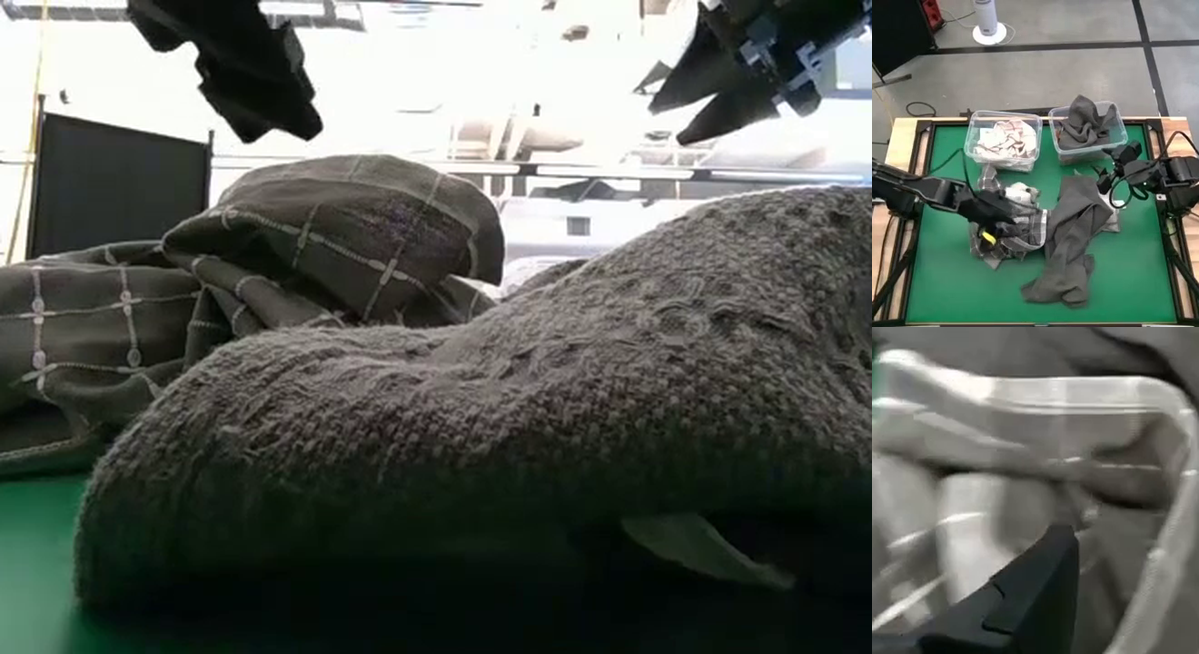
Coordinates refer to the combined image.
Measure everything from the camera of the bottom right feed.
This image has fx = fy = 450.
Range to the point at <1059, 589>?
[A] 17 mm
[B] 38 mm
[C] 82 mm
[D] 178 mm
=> [C] 82 mm
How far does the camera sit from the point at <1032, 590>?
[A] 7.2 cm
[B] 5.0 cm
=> [A] 7.2 cm
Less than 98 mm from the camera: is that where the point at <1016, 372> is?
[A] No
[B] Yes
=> [A] No
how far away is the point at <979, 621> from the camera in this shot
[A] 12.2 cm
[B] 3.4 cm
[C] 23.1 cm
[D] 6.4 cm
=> [D] 6.4 cm
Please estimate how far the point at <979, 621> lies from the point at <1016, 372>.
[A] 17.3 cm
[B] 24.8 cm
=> [A] 17.3 cm
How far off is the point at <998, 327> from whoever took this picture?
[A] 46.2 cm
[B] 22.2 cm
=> [B] 22.2 cm
